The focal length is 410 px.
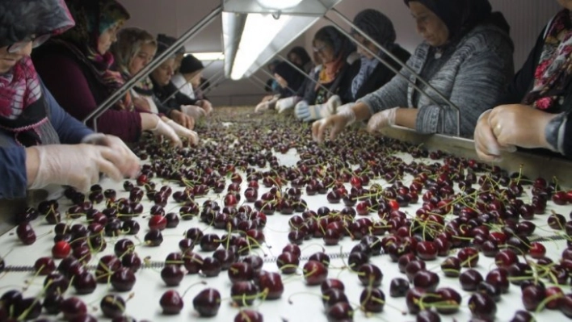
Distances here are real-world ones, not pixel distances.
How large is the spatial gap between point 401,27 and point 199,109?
2.67 meters

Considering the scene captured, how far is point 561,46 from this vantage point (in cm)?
165

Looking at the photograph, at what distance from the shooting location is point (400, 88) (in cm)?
314

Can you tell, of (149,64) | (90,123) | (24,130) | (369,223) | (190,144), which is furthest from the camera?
(190,144)

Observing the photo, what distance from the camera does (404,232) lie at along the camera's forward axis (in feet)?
3.21

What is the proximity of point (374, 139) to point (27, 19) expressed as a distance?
2.22 m

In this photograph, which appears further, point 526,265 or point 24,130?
point 24,130

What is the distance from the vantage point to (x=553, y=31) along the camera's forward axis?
1749 millimetres

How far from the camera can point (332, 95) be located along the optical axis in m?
4.58

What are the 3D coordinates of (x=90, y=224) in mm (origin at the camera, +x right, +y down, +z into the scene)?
(-514, 168, 1090)

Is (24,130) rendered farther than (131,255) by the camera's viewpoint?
Yes

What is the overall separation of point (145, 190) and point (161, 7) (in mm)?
6540

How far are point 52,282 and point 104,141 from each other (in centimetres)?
84

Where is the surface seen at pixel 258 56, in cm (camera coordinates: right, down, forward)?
(-22, -84, 332)

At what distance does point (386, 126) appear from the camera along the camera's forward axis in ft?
9.60

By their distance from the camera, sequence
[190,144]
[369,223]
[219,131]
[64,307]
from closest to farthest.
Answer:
1. [64,307]
2. [369,223]
3. [190,144]
4. [219,131]

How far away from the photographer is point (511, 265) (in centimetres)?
77

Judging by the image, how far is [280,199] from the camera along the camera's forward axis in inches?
50.4

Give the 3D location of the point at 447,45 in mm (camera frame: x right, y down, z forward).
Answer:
(977, -697, 2492)

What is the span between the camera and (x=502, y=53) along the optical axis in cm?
223

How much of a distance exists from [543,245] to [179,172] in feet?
4.48

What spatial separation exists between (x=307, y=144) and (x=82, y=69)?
145 centimetres

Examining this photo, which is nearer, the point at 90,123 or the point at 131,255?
the point at 131,255
